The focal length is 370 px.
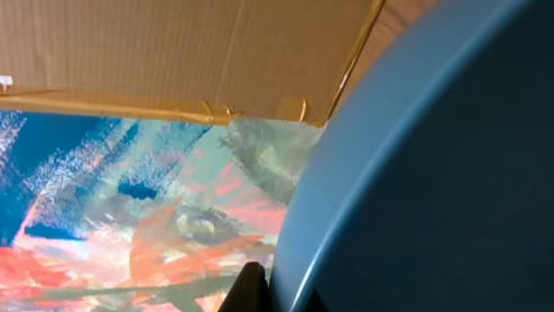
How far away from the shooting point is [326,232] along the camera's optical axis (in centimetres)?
6.3

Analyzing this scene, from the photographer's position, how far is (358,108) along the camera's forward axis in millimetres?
73

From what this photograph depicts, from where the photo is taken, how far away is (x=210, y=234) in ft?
2.30

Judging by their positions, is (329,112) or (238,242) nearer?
(329,112)

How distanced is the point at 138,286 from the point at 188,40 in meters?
0.54

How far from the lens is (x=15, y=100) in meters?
0.42

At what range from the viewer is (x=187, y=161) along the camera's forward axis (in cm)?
56.9

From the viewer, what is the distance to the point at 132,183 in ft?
1.85

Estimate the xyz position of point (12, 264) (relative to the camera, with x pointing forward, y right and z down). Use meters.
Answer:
(0.593, -0.437, 0.179)

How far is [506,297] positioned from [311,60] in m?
0.41

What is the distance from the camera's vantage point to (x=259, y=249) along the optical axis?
788 mm

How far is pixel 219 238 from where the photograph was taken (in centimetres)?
71.8

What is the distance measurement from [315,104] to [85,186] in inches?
14.49

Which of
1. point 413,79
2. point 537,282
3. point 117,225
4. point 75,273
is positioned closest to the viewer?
point 413,79

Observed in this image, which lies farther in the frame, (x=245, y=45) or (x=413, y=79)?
(x=245, y=45)

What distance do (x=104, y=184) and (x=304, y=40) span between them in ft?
1.19

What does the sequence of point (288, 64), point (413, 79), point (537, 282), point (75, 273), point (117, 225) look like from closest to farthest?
1. point (413, 79)
2. point (537, 282)
3. point (288, 64)
4. point (117, 225)
5. point (75, 273)

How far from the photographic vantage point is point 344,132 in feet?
0.24

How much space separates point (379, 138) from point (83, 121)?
0.49 m

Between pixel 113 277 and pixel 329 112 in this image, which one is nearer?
pixel 329 112

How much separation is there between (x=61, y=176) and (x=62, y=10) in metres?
0.24

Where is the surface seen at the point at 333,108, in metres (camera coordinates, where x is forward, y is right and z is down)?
(0.576, 0.089, -0.075)

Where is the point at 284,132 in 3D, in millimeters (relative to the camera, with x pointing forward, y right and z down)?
(590, 11, -37)
